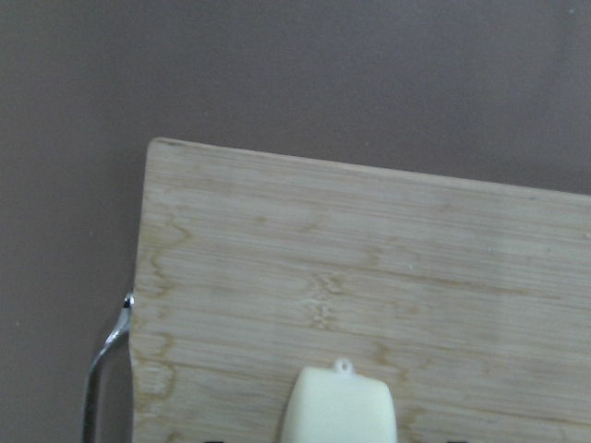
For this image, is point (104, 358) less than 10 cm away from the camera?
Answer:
No.
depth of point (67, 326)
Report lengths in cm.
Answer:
Around 18.5 cm.
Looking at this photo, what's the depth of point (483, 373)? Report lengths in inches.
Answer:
Around 6.3 in.
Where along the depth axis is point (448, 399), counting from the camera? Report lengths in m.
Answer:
Around 0.161 m.
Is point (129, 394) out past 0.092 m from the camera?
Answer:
Yes.
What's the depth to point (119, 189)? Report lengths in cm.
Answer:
Around 17.9 cm.
